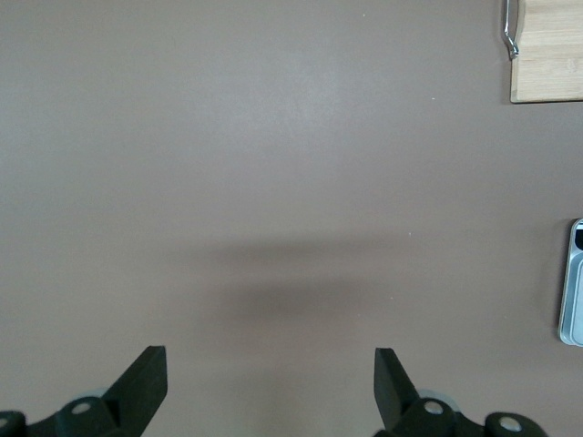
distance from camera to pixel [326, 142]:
51.8cm
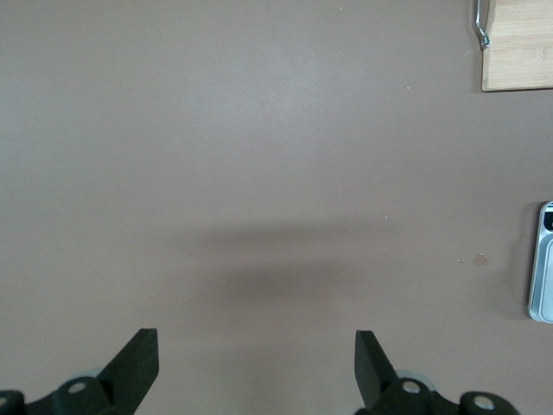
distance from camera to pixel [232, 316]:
56.8cm
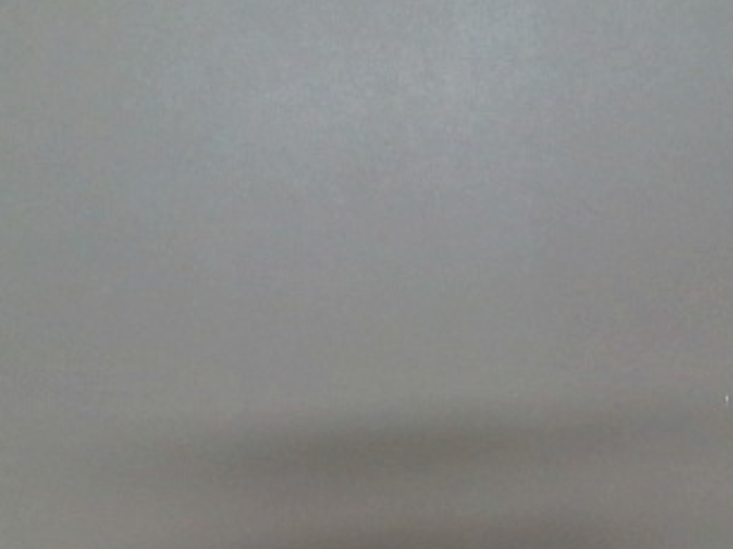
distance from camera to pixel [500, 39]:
51.9cm
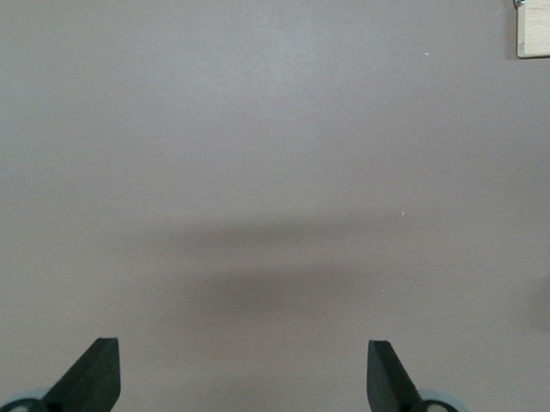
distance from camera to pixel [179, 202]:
54.1cm
